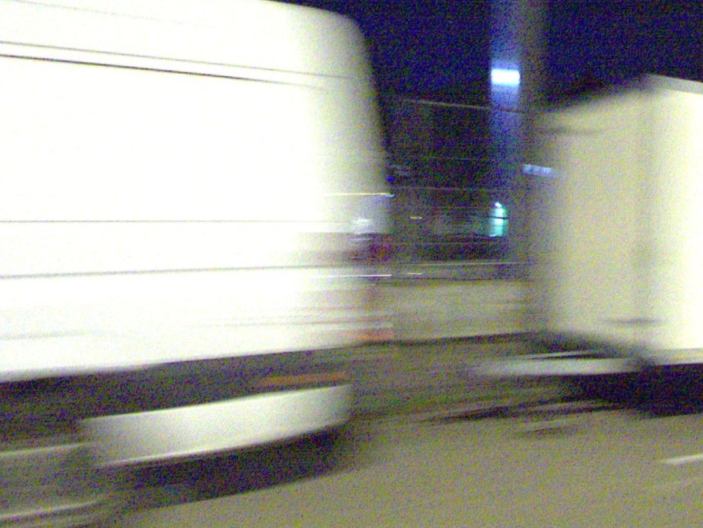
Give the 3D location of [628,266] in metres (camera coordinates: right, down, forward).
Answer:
(1.98, 0.03, 5.32)

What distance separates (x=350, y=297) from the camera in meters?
4.13

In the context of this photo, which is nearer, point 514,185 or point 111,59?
point 111,59

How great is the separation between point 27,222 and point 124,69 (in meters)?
0.80

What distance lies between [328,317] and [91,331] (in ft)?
3.58

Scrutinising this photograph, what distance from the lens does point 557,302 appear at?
6230 millimetres

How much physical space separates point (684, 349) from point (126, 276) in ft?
11.9

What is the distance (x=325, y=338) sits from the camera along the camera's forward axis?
4329 mm

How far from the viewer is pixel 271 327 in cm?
405

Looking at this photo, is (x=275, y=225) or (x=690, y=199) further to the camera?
(x=690, y=199)

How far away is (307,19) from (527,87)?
760 centimetres

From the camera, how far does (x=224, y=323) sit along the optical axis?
12.9ft

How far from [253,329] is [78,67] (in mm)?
1416

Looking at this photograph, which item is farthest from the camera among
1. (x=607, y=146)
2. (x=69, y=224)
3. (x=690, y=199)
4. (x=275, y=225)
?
(x=607, y=146)

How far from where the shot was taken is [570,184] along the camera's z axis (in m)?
6.04

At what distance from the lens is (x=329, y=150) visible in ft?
13.7

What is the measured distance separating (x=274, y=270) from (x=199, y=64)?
1048 millimetres

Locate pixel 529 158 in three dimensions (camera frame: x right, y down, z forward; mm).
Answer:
(2670, -1519, 11271)

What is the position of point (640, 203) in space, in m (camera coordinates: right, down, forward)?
(2.04, -0.40, 5.21)

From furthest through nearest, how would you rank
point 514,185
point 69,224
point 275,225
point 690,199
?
point 514,185 → point 690,199 → point 275,225 → point 69,224

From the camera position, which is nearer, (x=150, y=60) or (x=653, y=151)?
(x=150, y=60)

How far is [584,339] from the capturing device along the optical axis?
5872 mm

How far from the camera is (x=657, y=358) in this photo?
5.03m
